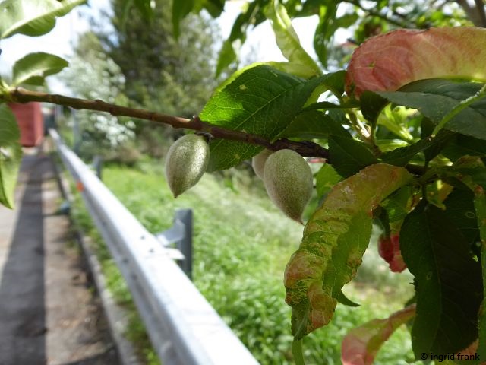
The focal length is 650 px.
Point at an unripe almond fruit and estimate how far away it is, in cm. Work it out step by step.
Position in the image: (288, 182)
Edge pixels: (280, 150), (298, 222)
Apparent size = √((298 − 280)² + (222 − 150)²) = 74 px
Physical size ≈ 3.2 cm
Distance from the camera = focal length × physical size ÷ apparent size = 650 × 3.2 ÷ 74 = 28.1 cm
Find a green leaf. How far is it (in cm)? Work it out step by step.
Position in the image: (336, 245)
Edge pixels: (293, 333), (380, 164)
Apparent size = √((380 − 293)² + (333 − 164)²) = 190 px
Physical size ≈ 7.6 cm
Distance from the camera = focal length × physical size ÷ apparent size = 650 × 7.6 ÷ 190 = 26.0 cm
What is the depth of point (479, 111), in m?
0.252
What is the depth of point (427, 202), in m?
0.294
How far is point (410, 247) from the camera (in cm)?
29.2
